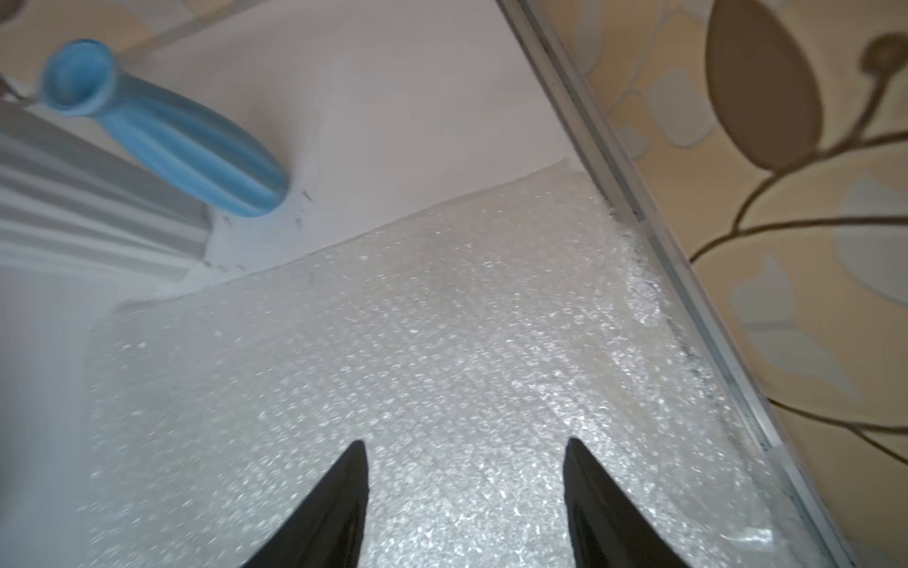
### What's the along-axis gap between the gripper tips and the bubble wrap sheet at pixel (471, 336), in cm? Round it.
about 14 cm

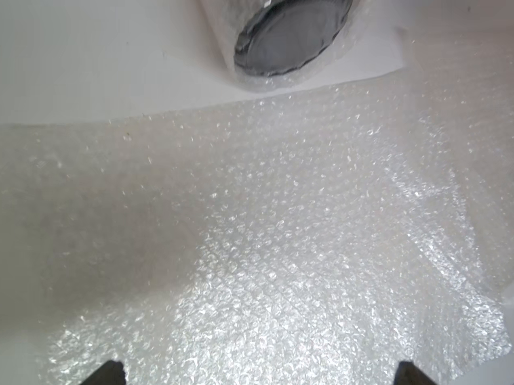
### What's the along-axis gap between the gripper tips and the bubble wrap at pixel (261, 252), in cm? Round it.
about 13 cm

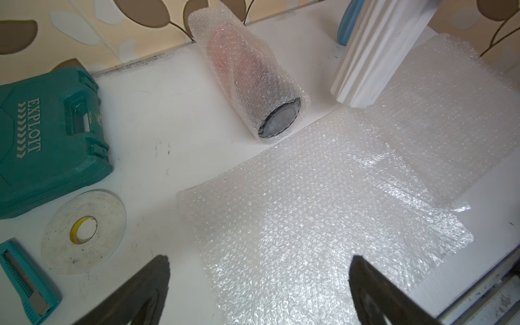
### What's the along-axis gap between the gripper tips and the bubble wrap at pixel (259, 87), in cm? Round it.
about 26 cm

